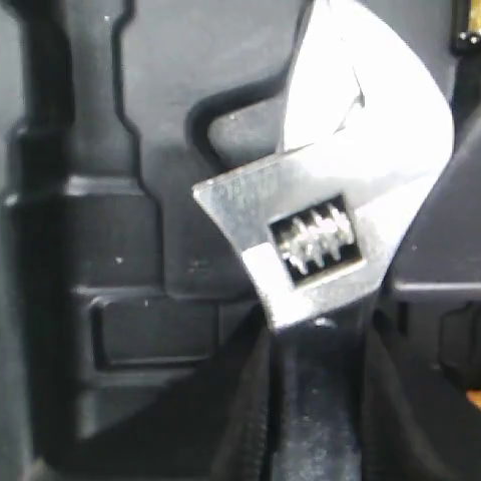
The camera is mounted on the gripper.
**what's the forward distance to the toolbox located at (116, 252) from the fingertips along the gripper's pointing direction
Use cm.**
0.8 cm

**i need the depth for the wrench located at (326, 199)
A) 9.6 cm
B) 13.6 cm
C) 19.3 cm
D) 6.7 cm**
A

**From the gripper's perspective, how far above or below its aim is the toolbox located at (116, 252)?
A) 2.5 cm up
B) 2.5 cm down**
A

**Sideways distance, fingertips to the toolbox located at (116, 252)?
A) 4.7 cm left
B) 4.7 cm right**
A

